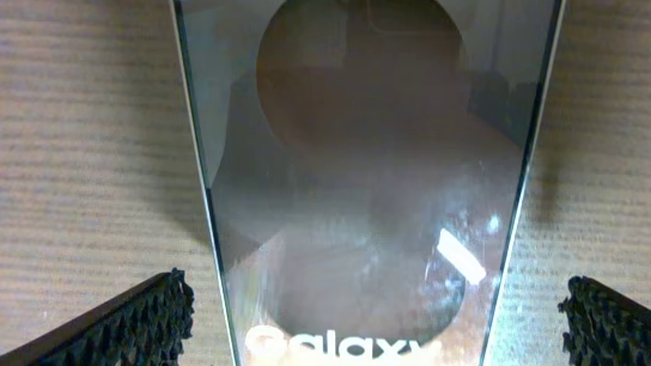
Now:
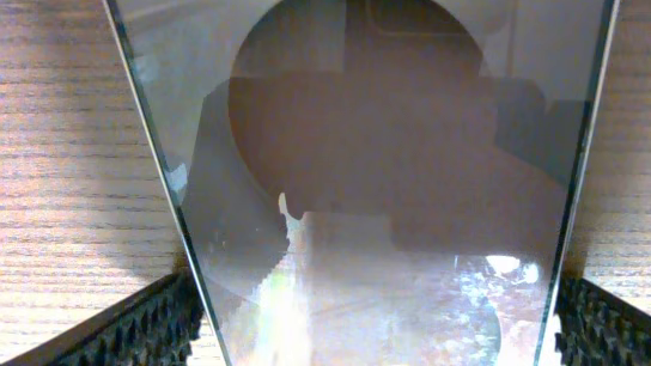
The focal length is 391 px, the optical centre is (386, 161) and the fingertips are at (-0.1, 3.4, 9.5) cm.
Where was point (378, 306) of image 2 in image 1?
[364, 250]
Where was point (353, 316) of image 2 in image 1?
[339, 259]
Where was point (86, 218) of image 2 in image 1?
[136, 172]
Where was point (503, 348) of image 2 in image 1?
[466, 294]
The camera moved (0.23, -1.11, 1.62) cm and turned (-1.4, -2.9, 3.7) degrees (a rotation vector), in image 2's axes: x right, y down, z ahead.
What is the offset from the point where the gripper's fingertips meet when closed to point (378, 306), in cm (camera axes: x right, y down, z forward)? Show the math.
In image 1: (364, 250)
Lens distortion: small
Corrected for the turn = (364, 250) rotated by (1.4, 2.9, -3.7) degrees = (389, 240)
Shift in y = 240 - 306 = -66 px
Pixels from centre = 240 - 161 = 79 px
Depth = (focal length * move down - pixels from centre * move ahead) / shift = (391 * (-1.11) - 79 * 1.62) / (-66) = (-434.01 - 127.98) / (-66) = -561.99 / (-66) = 8.5 cm
Right of the camera = (x - centre x) * depth / focal length = (378 - 386) * 8.5 / 391 = -0.2 cm
Down from the camera = (y - centre y) * depth / focal length = (306 - 161) * 8.5 / 391 = 3.2 cm
Offset = (right, down, depth) - fingertips = (-0.2, 3.2, 8.5) - (-0.1, 3.4, 9.5) = (-0.1, -0.2, -1.0) cm
If I closed now, would that point be between the fingertips? yes
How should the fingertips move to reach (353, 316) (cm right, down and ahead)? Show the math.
In image 1: (339, 259)
Lens distortion: small
Corrected for the turn = (339, 259) rotated by (1.4, 2.9, -3.7) degrees = (365, 251)
Shift in y = 251 - 316 = -65 px
Pixels from centre = 251 - 161 = 90 px
Depth = (focal length * move down - pixels from centre * move ahead) / shift = (391 * (-1.11) - 90 * 1.62) / (-65) = (-434.01 - 145.8) / (-65) = -579.81 / (-65) = 8.9 cm
Right of the camera = (x - centre x) * depth / focal length = (353 - 386) * 8.9 / 391 = -0.8 cm
Down from the camera = (y - centre y) * depth / focal length = (316 - 161) * 8.9 / 391 = 3.5 cm
Offset = (right, down, depth) - fingertips = (-0.8, 3.5, 8.9) - (-0.1, 3.4, 9.5) = (-0.7, 0.1, -0.6) cm
If I closed now, would that point be between the fingertips? yes
